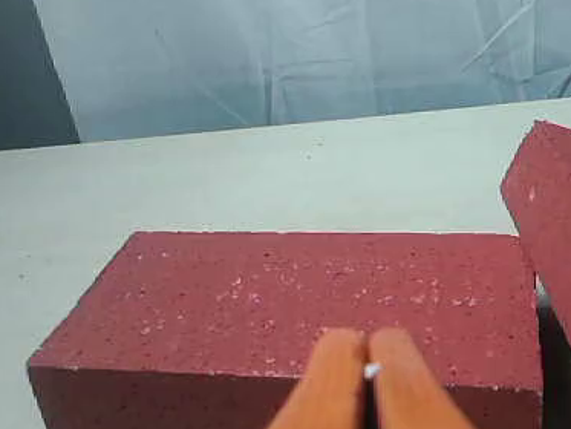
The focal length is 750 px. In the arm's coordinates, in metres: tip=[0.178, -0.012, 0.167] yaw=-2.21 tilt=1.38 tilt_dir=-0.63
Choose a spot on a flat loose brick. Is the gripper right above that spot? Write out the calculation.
Flat loose brick: at (302, 313)
Spot straight below the gripper: below the image
Error right in the image ~ -0.036 m
Error up in the image ~ 0.196 m
Image right, in the arm's axes = (cos(yaw), sin(yaw)) = (cos(-2.21), sin(-2.21)) = (-0.597, -0.803)
Image up, in the arm's axes = (-sin(yaw), cos(yaw)) = (0.803, -0.597)
Move = error right * image right + error up * image up = -0.036 * (-0.597, -0.803) + 0.196 * (0.803, -0.597) = (0.179, -0.088) m
Goal = tip + move = (0.178, -0.012) + (0.179, -0.088) = (0.357, -0.100) m
Length of the move = sqrt(0.179**2 + (-0.088)**2) = 0.199 m
Lined up (within 0.02 m)? 0.199 >= 0.02, so no
